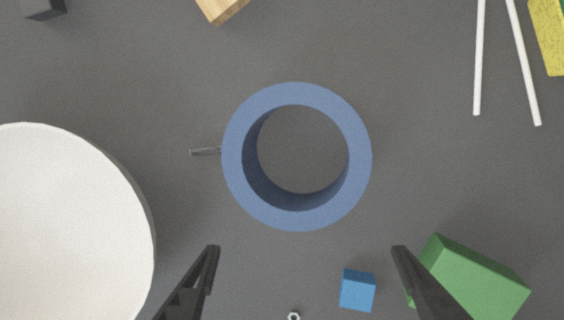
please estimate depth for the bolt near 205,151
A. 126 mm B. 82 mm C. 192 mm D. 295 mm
D
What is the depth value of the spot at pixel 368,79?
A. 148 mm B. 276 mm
B
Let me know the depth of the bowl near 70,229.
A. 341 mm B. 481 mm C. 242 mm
A
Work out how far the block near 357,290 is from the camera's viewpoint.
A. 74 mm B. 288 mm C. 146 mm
B
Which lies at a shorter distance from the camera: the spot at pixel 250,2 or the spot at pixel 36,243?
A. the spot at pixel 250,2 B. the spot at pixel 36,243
A
